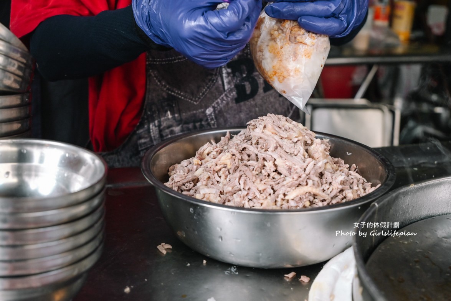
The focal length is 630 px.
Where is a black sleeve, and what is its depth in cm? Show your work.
Location: (88, 43)
Endpoints: (31, 53), (165, 47)
Apparent size = √((165 - 31)² + (53 - 47)²) = 134 px
Physical size ≈ 22.0 cm
Distance from the camera = focal length · physical size / apparent size = 630 · 22.0 / 134 = 103.4 cm
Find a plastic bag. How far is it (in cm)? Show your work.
Location: (289, 56)
Endpoints: (261, 13), (311, 94)
Apparent size = √((311 - 261)² + (94 - 13)²) = 95 px
Physical size ≈ 14.8 cm
Distance from the camera = focal length · physical size / apparent size = 630 · 14.8 / 95 = 98.1 cm
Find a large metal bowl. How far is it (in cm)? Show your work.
Location: (262, 225)
Endpoints: (159, 203), (361, 214)
Apparent size = √((361 - 159)² + (214 - 203)²) = 202 px
Physical size ≈ 25.8 cm
Distance from the camera = focal length · physical size / apparent size = 630 · 25.8 / 202 = 80.5 cm
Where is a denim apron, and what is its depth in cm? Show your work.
Location: (197, 102)
Endpoints: (99, 153), (265, 81)
Apparent size = √((265 - 99)² + (153 - 81)²) = 181 px
Physical size ≈ 34.4 cm
Distance from the camera = focal length · physical size / apparent size = 630 · 34.4 / 181 = 119.7 cm
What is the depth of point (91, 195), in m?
0.666
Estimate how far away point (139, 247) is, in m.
0.873
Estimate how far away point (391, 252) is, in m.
0.782
